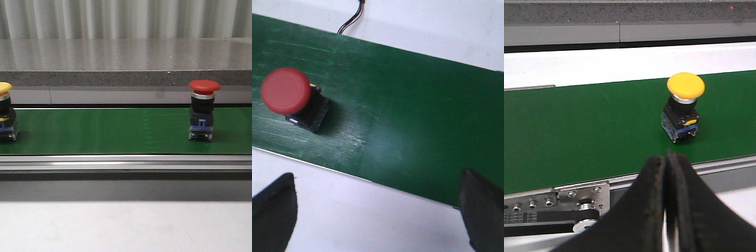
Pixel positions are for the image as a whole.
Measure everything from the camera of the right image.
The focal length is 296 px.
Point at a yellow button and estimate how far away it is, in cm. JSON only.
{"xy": [685, 86], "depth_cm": 28.7}
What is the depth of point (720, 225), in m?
0.07
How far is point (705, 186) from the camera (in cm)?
9.2
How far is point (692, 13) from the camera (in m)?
0.56
